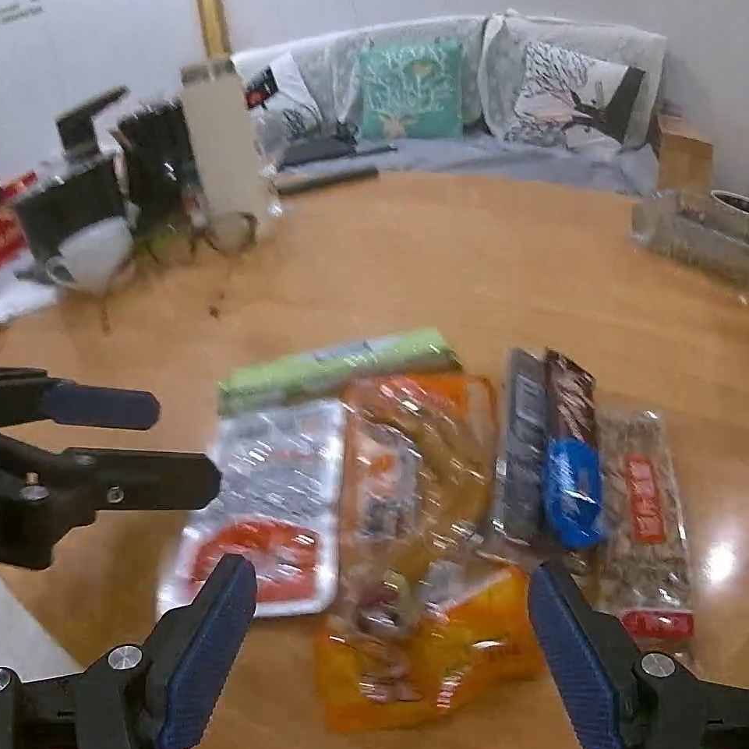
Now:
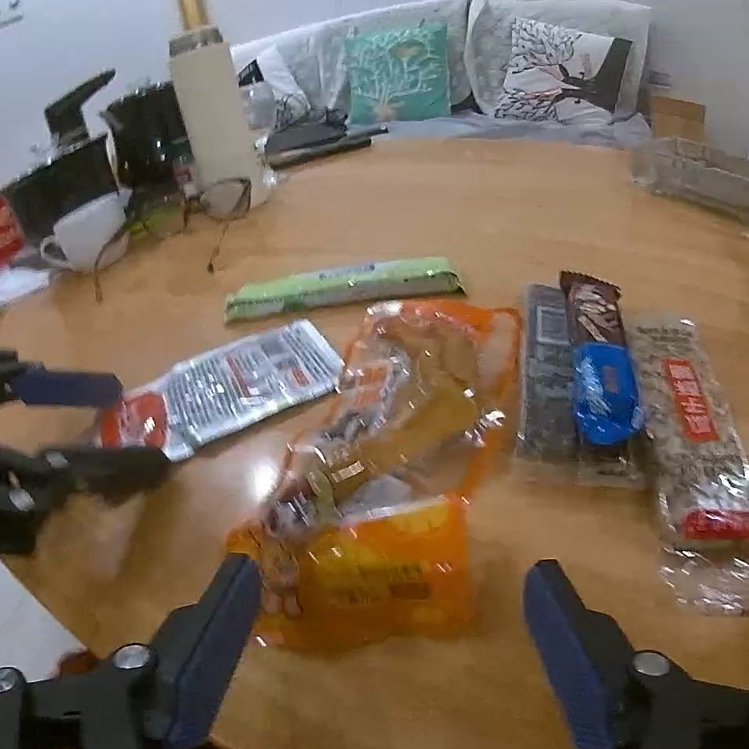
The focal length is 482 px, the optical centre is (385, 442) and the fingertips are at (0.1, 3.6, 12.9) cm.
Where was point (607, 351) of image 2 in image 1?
[582, 451]
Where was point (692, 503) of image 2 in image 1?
[630, 603]
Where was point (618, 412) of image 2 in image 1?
[582, 515]
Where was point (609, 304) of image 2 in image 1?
[587, 398]
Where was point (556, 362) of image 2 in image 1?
[534, 444]
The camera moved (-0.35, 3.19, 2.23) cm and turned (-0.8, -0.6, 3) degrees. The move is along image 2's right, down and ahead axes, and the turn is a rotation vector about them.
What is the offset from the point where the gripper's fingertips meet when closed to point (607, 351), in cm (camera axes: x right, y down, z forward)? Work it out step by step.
Match in image 1: (582, 451)
Lens distortion: too large to triangulate
Estimated depth ≈ 16.4 cm
Right of the camera ≈ 8.3 cm
Down from the camera ≈ -3.4 cm
Offset = (right, down, depth) - fingertips = (8.3, -3.4, 16.4) - (0.1, 3.6, 12.9) = (8.2, -7.0, 3.5) cm
Would the fingertips close on that exact spot? no
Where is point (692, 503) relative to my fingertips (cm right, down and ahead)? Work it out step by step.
Match in image 1: (630, 603)
Lens distortion: too large to triangulate
Estimated depth ≈ 12.8 cm
Right of the camera ≈ 9.6 cm
Down from the camera ≈ 1.9 cm
Offset = (right, down, depth) - fingertips = (9.6, 1.9, 12.8) - (0.1, 3.6, 12.9) = (9.5, -1.7, -0.1) cm
Would the fingertips close on that exact spot? no
